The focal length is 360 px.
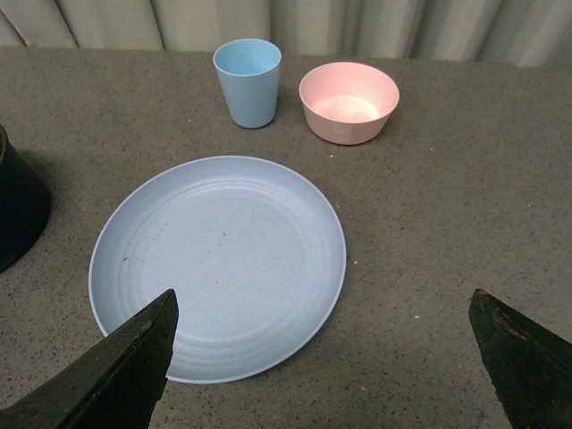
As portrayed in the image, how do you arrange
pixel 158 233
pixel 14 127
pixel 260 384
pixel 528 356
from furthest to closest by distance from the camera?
pixel 14 127
pixel 158 233
pixel 260 384
pixel 528 356

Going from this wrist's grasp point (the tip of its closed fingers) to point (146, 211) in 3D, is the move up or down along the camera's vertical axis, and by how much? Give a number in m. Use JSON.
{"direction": "up", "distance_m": 0.030}

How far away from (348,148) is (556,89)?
334 millimetres

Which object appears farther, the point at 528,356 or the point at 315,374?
the point at 315,374

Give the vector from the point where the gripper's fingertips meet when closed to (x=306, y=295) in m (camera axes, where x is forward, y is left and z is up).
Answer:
(0.211, -0.009, -0.044)

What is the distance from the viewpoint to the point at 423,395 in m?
0.27

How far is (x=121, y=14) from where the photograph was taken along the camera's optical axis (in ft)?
1.72

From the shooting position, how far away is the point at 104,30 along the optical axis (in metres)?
0.55

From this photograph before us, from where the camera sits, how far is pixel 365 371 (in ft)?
0.93

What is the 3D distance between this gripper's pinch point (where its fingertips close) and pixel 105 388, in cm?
5.5

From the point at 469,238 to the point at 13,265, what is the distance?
1.474 ft

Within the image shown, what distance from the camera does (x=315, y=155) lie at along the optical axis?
1.392ft

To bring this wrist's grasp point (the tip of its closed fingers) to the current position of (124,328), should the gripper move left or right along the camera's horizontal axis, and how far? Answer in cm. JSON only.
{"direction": "left", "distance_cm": 4.5}

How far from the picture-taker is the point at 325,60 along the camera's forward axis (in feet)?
1.82

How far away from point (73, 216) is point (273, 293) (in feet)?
0.77

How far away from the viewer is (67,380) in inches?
2.58

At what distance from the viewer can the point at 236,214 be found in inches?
14.41

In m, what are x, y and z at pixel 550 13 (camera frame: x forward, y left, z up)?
(0.488, -0.364, 0.283)

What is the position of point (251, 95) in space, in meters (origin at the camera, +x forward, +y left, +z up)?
(0.407, 0.040, 0.142)

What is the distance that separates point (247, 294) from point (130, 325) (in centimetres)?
23.9

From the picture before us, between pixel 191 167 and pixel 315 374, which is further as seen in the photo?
pixel 191 167

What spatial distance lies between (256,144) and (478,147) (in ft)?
0.89

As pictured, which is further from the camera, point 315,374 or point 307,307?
point 307,307

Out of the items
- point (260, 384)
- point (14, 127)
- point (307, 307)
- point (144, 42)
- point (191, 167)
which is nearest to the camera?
point (260, 384)

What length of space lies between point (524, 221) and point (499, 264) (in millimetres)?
68

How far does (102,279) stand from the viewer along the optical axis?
0.31 metres

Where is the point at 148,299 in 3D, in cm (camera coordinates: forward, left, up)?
(31.3, 12.1, -7.2)
